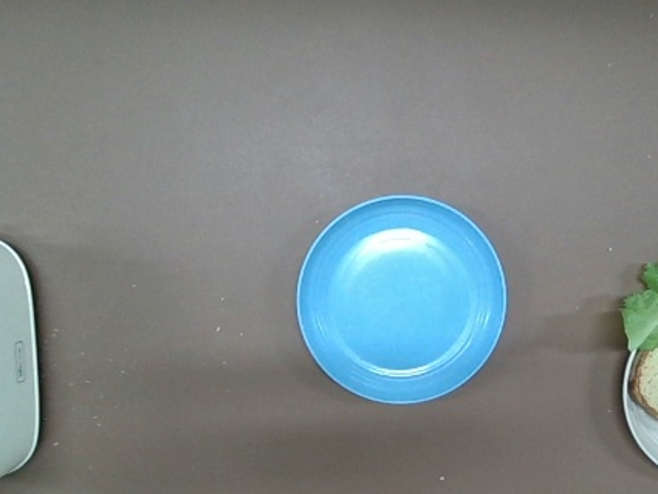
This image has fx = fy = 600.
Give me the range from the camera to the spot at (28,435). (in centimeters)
56.5 cm

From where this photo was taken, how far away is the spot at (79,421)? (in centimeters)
59.6 cm

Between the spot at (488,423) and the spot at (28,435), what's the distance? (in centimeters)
44.3 cm

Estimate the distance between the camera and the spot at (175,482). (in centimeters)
59.4 cm

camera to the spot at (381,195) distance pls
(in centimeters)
58.8 cm

